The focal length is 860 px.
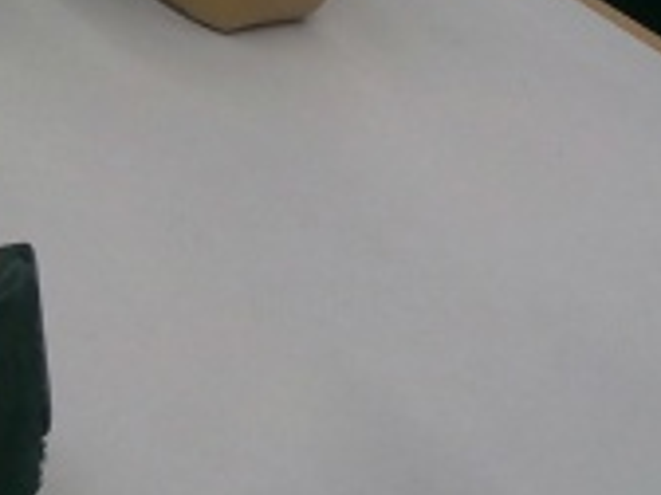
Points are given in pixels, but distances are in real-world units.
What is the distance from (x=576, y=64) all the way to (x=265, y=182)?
201mm

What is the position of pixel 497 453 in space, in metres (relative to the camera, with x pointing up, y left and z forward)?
(-0.042, -0.034, 0.175)

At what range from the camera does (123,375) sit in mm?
157

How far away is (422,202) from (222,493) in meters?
0.115

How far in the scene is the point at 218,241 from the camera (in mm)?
194

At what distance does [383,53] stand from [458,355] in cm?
14.4

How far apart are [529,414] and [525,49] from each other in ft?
0.689

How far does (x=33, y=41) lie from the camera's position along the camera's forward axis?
8.97 inches

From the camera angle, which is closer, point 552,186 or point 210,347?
point 210,347

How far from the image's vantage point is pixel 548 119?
0.309m

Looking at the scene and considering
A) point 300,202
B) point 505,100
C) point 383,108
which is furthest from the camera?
point 505,100

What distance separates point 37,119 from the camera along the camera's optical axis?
0.666ft

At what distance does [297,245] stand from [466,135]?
3.82 inches

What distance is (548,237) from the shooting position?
9.72 inches

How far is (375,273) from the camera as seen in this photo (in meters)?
0.205

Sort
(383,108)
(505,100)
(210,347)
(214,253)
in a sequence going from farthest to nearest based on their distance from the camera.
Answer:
(505,100)
(383,108)
(214,253)
(210,347)

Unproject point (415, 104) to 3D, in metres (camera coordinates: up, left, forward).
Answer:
(0.047, -0.028, 0.281)

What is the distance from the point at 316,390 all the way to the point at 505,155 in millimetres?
135

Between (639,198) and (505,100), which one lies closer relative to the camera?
(639,198)

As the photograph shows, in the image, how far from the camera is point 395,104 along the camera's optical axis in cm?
27.6

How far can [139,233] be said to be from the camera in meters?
0.186

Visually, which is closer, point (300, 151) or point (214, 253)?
point (214, 253)

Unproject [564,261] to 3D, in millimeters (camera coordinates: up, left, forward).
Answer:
(-4, -66, 240)
